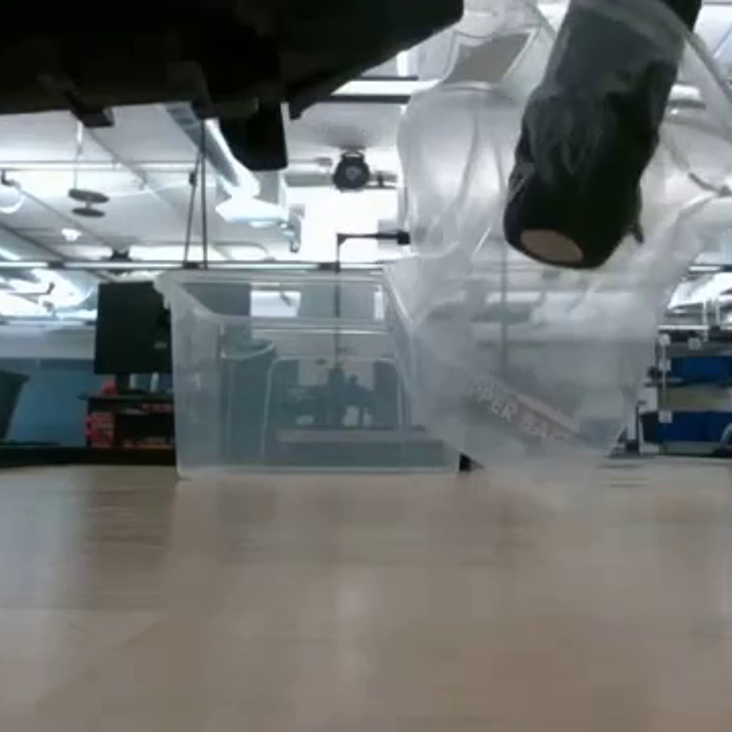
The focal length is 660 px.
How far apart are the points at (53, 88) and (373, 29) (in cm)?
10.9
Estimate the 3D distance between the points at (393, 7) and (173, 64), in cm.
8.0
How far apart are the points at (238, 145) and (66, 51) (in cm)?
9.1
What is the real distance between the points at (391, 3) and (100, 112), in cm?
11.4
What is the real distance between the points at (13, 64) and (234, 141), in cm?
9.4
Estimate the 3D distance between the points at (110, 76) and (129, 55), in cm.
1.0
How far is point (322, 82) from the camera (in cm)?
25.2
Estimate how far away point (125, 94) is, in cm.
23.3
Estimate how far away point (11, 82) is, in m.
0.218
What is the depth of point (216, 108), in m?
0.255
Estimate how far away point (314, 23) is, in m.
0.225
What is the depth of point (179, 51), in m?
0.215
